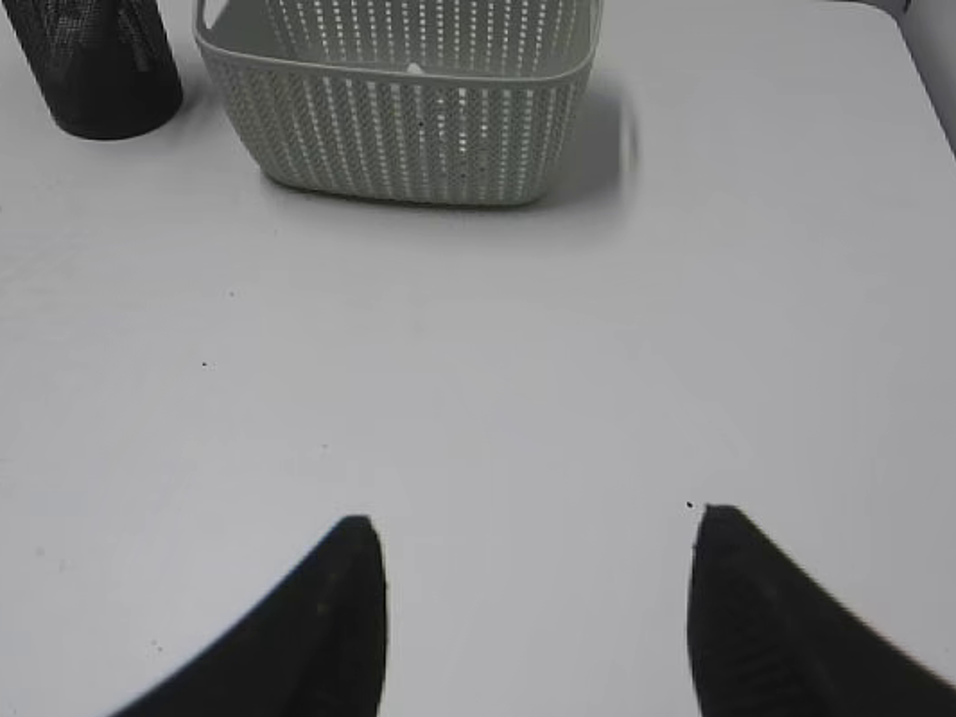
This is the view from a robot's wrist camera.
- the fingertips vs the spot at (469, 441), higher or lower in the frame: lower
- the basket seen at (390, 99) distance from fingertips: 354 mm
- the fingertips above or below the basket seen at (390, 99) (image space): below
